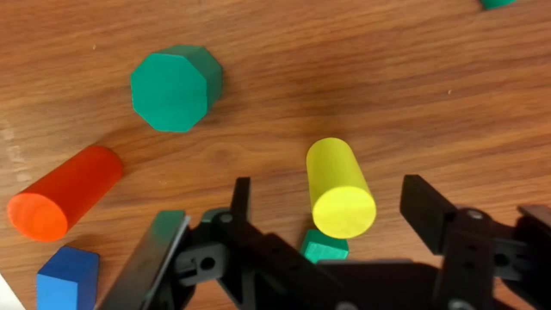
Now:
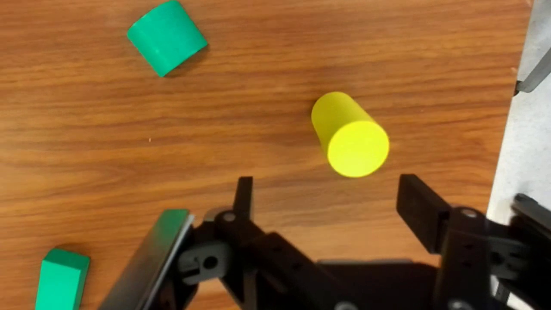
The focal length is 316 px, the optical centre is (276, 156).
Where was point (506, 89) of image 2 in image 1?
out of view
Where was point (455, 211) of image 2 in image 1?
on the gripper
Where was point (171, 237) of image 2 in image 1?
on the gripper
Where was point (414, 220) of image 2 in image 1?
on the gripper
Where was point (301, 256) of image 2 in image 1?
on the gripper
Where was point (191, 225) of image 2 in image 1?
on the gripper
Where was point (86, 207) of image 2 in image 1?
hidden
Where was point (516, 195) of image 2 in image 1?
out of view
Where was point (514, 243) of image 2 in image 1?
on the gripper
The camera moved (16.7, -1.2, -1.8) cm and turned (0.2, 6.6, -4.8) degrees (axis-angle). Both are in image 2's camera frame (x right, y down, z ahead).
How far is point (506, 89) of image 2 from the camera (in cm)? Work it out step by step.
Match in image 1: out of view, so can't triangulate
Depth ≈ 20.7 cm
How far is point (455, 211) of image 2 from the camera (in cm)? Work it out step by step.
Match in image 1: it moves with the camera, so can't triangulate
Depth ≈ 12.5 cm
